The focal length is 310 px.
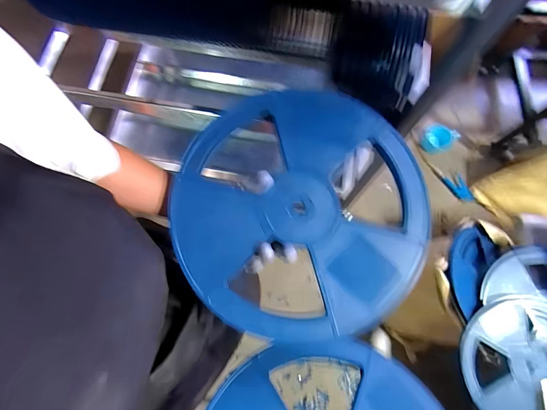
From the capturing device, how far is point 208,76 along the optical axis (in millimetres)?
1368

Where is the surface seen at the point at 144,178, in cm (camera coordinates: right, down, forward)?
(-16.8, -3.5, 40.6)

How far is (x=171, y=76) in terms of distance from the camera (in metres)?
1.39

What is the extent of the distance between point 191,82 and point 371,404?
54.44 inches

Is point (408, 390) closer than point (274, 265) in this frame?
Yes

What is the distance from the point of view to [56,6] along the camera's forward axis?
80.0cm

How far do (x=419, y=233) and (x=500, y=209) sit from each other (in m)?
1.20

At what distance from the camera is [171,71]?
1366 millimetres

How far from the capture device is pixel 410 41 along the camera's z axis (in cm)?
57.0

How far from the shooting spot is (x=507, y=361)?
0.77m

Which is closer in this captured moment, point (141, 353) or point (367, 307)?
point (141, 353)

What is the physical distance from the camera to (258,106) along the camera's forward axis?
424mm

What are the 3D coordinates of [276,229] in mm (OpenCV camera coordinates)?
(4, 31, 391)

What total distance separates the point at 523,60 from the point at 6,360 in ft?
6.11

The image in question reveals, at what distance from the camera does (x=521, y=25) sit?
123.9 centimetres

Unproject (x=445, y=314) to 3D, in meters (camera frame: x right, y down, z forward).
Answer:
(0.461, 0.295, 0.835)

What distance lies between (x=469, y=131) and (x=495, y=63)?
30.9 centimetres

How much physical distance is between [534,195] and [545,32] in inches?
25.84

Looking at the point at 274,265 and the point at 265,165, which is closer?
the point at 265,165

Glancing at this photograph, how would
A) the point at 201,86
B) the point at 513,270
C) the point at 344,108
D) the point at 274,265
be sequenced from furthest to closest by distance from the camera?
the point at 201,86 > the point at 274,265 > the point at 513,270 > the point at 344,108

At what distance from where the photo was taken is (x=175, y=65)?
1.34 m

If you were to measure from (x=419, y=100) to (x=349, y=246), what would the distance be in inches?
14.07

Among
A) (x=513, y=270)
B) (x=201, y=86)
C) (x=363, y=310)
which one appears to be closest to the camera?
(x=363, y=310)
